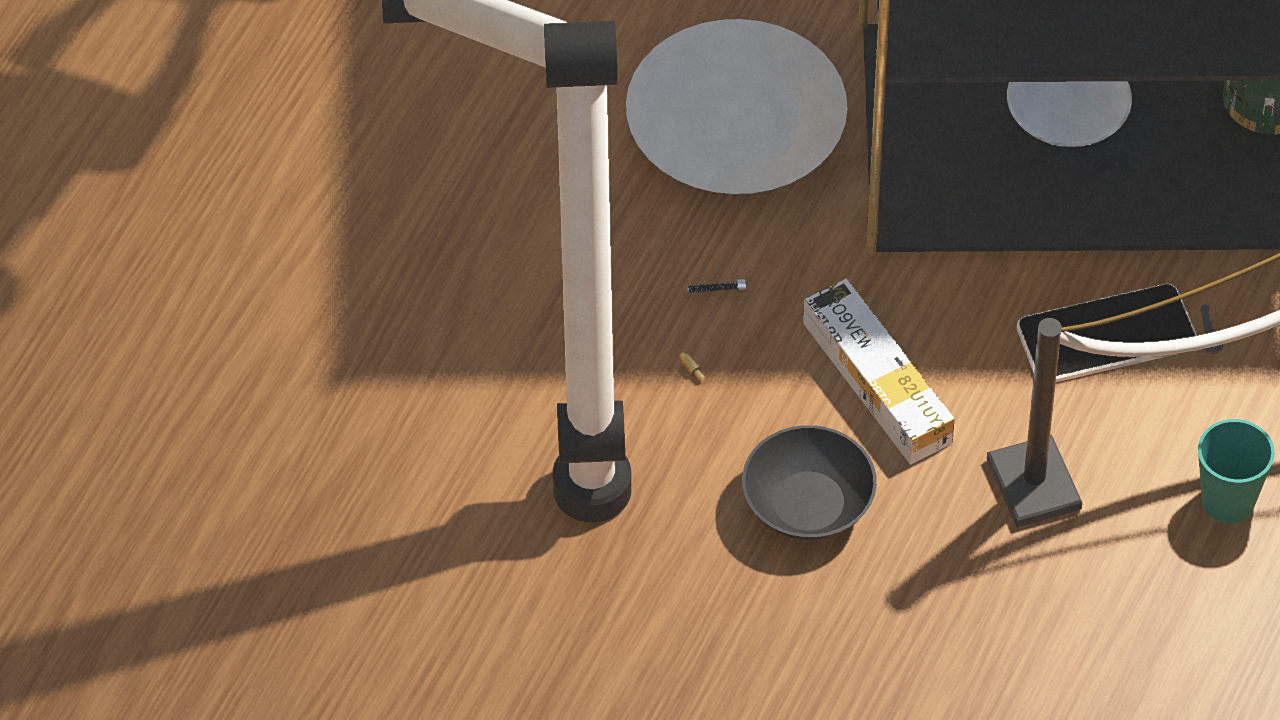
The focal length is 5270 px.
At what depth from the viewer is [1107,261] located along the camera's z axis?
4.784m

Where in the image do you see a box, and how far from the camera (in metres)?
(878, 371), 4.666 metres

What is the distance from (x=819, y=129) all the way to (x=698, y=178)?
0.416 feet

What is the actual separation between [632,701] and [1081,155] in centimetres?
71.4

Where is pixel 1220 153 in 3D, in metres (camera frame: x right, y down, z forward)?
(0.534, -0.190, 4.846)

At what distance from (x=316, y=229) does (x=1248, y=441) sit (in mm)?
874

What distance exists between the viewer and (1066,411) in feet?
15.383

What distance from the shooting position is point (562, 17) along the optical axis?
4950 millimetres

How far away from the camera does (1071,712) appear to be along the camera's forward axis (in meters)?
4.509

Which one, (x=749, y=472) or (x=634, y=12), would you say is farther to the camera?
(x=634, y=12)

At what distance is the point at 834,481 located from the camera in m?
4.642

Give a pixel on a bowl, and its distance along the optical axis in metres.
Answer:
(1070, 110), 4.870 metres

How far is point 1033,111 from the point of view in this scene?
4869 mm

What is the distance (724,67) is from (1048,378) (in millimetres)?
574

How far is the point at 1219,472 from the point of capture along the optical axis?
463.2cm

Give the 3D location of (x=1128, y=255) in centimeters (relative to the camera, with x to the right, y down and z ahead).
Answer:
(44.4, -9.5, 478.8)

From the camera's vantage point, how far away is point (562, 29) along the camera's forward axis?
4.221 meters
